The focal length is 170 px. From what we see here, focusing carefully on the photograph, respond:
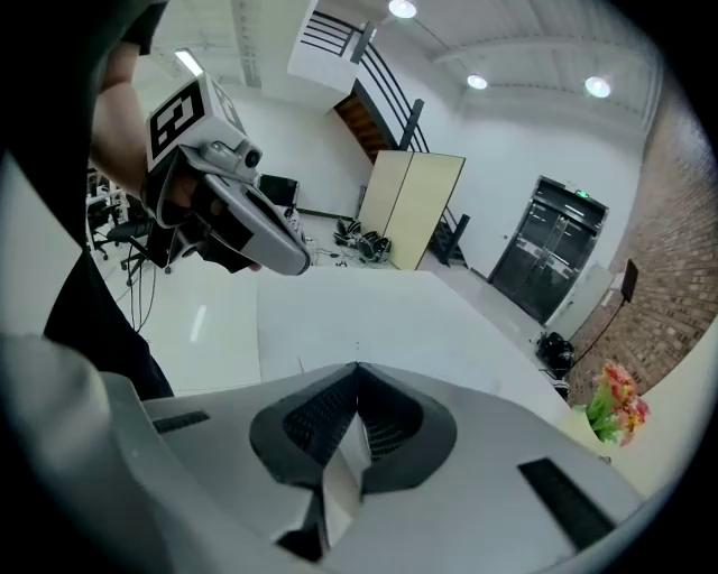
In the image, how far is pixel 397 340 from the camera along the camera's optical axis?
29.5 cm

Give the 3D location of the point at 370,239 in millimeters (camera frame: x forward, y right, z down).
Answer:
(2854, 199, -748)

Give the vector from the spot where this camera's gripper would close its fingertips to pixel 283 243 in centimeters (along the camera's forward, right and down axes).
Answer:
(1.9, -5.3, -8.4)

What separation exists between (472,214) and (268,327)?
18.605ft

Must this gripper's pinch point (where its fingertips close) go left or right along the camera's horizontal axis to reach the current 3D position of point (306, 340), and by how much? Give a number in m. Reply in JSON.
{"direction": "left", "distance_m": 0.073}

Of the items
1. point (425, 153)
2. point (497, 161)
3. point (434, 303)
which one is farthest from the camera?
point (497, 161)

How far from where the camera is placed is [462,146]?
3958mm

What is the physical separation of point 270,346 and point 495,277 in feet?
17.766

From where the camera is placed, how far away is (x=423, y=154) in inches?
80.54

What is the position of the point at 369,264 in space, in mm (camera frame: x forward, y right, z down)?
(2577, 160, -287)

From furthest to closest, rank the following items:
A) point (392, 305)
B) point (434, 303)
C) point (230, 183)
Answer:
point (434, 303) → point (392, 305) → point (230, 183)

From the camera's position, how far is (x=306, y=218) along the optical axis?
3726 millimetres

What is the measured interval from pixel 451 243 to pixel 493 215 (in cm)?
170.8

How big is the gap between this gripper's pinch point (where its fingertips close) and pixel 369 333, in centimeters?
19.1

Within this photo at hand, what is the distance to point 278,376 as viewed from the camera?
0.612ft

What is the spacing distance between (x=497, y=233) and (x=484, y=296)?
2077mm

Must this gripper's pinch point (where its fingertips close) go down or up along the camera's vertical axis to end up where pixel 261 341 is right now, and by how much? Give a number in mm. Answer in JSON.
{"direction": "down", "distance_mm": 33}

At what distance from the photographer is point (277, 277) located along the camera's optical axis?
0.346 meters

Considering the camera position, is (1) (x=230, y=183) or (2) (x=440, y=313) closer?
(1) (x=230, y=183)

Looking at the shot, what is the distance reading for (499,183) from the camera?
3421 mm

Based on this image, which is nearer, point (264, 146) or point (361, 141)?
point (264, 146)

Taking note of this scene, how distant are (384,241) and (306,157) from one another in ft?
9.263

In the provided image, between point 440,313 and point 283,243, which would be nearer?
point 283,243

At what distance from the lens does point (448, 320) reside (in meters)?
0.399

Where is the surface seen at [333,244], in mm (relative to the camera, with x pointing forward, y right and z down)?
(2788, -430, -636)

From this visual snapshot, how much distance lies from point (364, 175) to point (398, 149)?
4.517 feet

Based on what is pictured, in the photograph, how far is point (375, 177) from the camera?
2.910 meters
